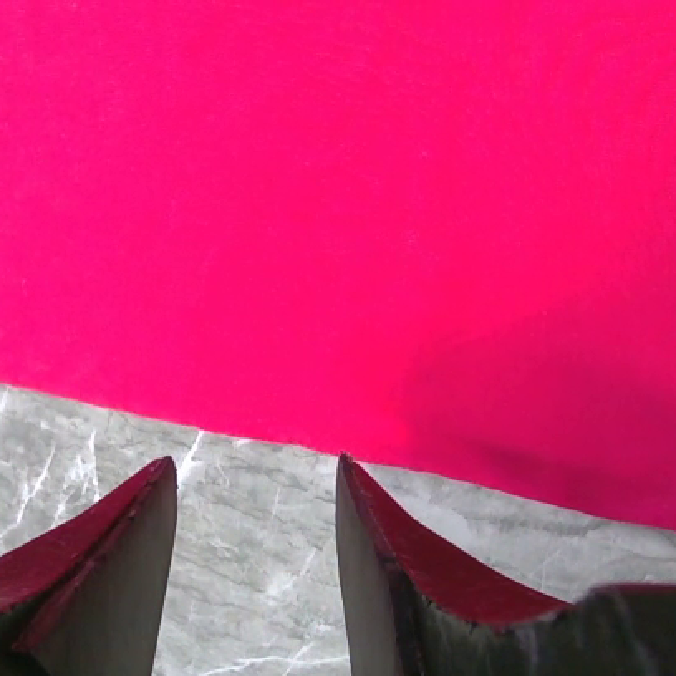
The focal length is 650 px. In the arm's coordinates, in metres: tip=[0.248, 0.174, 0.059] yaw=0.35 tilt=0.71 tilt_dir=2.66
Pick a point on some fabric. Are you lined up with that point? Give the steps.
Fabric: at (471, 241)
Spot straight below the gripper: (341, 407)
Gap right in the image ≈ 0.032 m
Gap up in the image ≈ 0.049 m
Image right, in the arm's axes = (cos(yaw), sin(yaw)) = (cos(0.35), sin(0.35)) = (0.939, 0.343)
Image up, in the arm's axes = (-sin(yaw), cos(yaw)) = (-0.343, 0.939)
Move = gap right × image right + gap up × image up = 0.032 × (0.939, 0.343) + 0.049 × (-0.343, 0.939) = (0.013, 0.057) m
New position = tip + move = (0.248, 0.174) + (0.013, 0.057) = (0.261, 0.231) m
Length of the move = √(0.013² + 0.057²) = 0.058 m
Lined up (within 0.02 m)? 0.058 ≥ 0.02, so no
